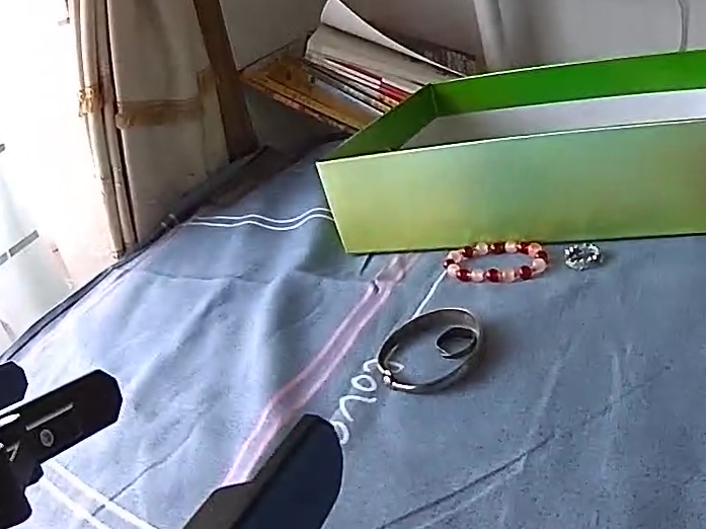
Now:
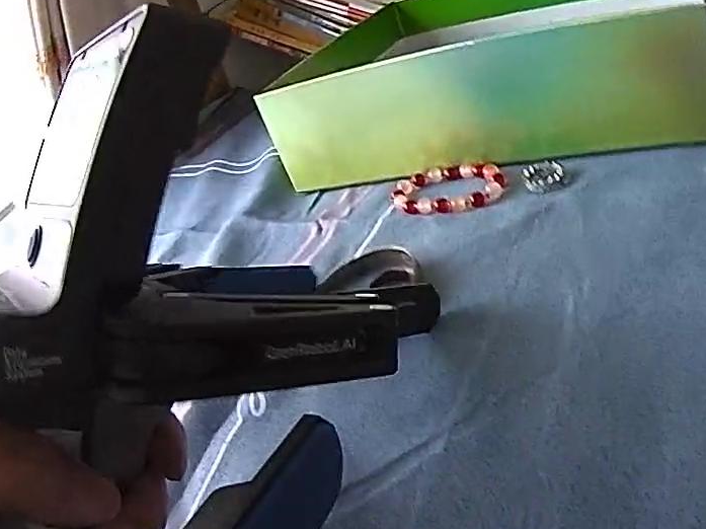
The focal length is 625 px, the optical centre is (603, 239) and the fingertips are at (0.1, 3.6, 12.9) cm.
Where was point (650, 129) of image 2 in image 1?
[673, 219]
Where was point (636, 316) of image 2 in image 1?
[672, 373]
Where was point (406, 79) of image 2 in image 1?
[459, 164]
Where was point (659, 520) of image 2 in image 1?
[703, 518]
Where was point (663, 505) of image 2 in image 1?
[705, 507]
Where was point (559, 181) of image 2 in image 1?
[595, 260]
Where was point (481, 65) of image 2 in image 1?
[526, 155]
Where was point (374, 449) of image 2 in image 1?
[458, 471]
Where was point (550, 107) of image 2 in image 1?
[586, 196]
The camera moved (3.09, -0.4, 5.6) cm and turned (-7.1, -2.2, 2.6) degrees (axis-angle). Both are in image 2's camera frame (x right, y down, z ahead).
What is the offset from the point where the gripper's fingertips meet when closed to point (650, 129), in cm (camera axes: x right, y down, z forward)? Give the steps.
Match in image 1: (673, 219)
Lens distortion: small
Without the rotation = (673, 219) rotated by (7.1, 2.2, -2.6) degrees = (696, 137)
Parallax in x = 696 − 650 = 46 px
Pixels from centre = 696 − 603 = 93 px
Depth = (focal length × move right − pixels from centre × move ahead) / parallax = (625 × 3.09 − 93 × 5.6) / 46 = (1931.25 − 520.8) / 46 = 1410.45 / 46 = 30.7 cm
Right of the camera = (x − centre x) × depth / focal length = (650 − 603) × 30.7 / 625 = 2.3 cm
Down from the camera = (y − centre y) × depth / focal length = (129 − 239) × 30.7 / 625 = -5.4 cm
From the fingertips = (right, down, depth) − fingertips = (2.3, -5.4, 30.7) − (0.1, 3.6, 12.9) = (2.2, -9.0, 17.8) cm
If I closed now, would that point be between the fingertips? no
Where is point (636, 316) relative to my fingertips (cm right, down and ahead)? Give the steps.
Match in image 1: (672, 373)
Lens distortion: small
Without the rotation = (672, 373) rotated by (7.1, 2.2, -2.6) degrees = (699, 290)
Parallax in x = 699 − 636 = 63 px
Pixels from centre = 699 − 603 = 96 px
Depth = (focal length × move right − pixels from centre × move ahead) / parallax = (625 × 3.09 − 96 × 5.6) / 63 = (1931.25 − 537.6) / 63 = 1393.65 / 63 = 22.1 cm
Right of the camera = (x − centre x) × depth / focal length = (636 − 603) × 22.1 / 625 = 1.2 cm
Down from the camera = (y − centre y) × depth / focal length = (316 − 239) × 22.1 / 625 = 2.7 cm
From the fingertips = (right, down, depth) − fingertips = (1.2, 2.7, 22.1) − (0.1, 3.6, 12.9) = (1.1, -0.9, 9.2) cm
If I closed now, would that point be between the fingertips? no
